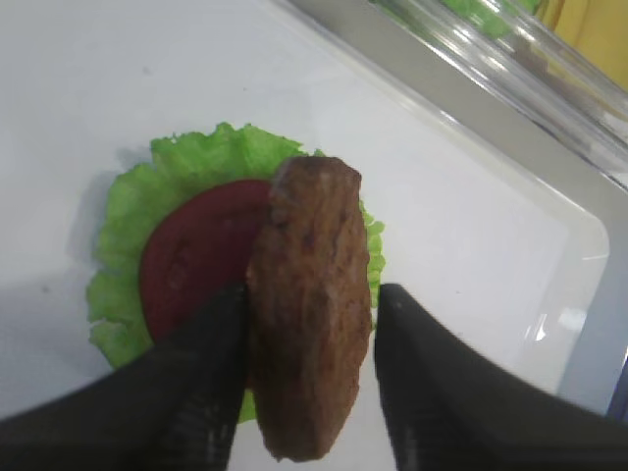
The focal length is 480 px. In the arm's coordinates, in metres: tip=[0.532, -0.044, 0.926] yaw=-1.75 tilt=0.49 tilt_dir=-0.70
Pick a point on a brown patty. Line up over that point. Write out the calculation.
Brown patty: pixel (308, 319)
Going straight down, the gripper lands at: (315, 318)
Error right in the picture ≈ -0.004 m
Error up in the picture ≈ 0.002 m
Picture right, in the arm's axes = (cos(yaw), sin(yaw)) = (cos(-1.75), sin(-1.75)) = (-0.178, -0.984)
Picture up, in the arm's axes = (-sin(yaw), cos(yaw)) = (0.984, -0.178)
Move = error right · picture right + error up · picture up = -0.004 · (-0.178, -0.984) + 0.002 · (0.984, -0.178) = (0.003, 0.004) m
New position = tip + move = (0.532, -0.044) + (0.003, 0.004) = (0.535, -0.040) m
Distance to move = √(0.003² + 0.004²) = 0.005 m
Lined up before the move (within 0.02 m)? 0.005 < 0.02, so yes
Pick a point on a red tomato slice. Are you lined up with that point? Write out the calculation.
Red tomato slice: pixel (190, 261)
Going straight down, the gripper lands at: (315, 318)
Error right in the picture ≈ -0.030 m
Error up in the picture ≈ 0.012 m
Picture right, in the arm's axes = (cos(yaw), sin(yaw)) = (cos(-1.75), sin(-1.75)) = (-0.178, -0.984)
Picture up, in the arm's axes = (-sin(yaw), cos(yaw)) = (0.984, -0.178)
Move = error right · picture right + error up · picture up = -0.030 · (-0.178, -0.984) + 0.012 · (0.984, -0.178) = (0.017, 0.027) m
New position = tip + move = (0.532, -0.044) + (0.017, 0.027) = (0.549, -0.017) m
Distance to move = √(0.017² + 0.027²) = 0.032 m
Lined up (within 0.02 m)? 0.032 ≥ 0.02, so no
